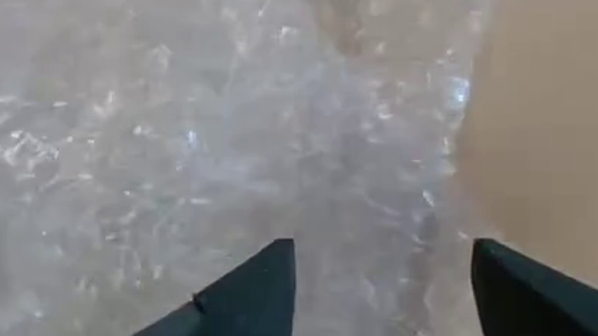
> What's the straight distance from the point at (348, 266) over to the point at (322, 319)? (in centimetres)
Approximately 1.5 cm
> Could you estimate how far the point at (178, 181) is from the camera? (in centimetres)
Approximately 12.1 cm
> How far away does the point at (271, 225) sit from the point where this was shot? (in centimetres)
Approximately 12.1 cm
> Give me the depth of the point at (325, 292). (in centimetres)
Approximately 12.1 cm
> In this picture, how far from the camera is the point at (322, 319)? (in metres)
Approximately 0.121 m
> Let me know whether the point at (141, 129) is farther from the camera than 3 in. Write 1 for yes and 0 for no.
1
